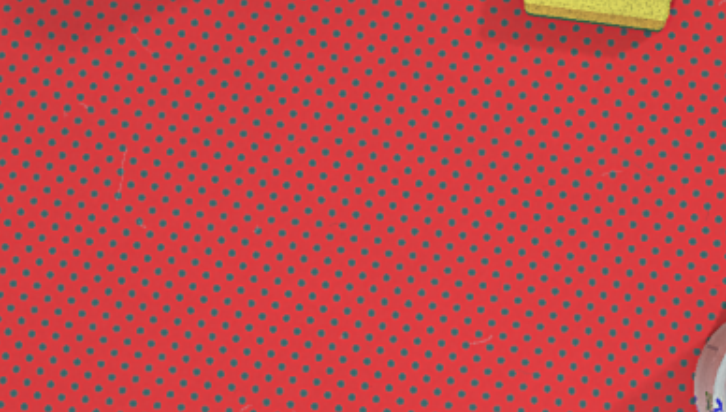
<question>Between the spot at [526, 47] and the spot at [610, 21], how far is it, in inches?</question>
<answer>As the crow flies, the spot at [610, 21] to the spot at [526, 47] is 1.8in.</answer>
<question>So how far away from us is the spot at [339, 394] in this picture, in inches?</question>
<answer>The camera's distance to the spot at [339, 394] comes out to 26.9in.</answer>
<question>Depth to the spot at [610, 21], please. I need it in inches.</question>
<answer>From the lens, the spot at [610, 21] is about 26.0in away.</answer>
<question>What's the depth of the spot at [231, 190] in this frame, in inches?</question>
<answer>The spot at [231, 190] has a depth from the camera of 27.4in.</answer>
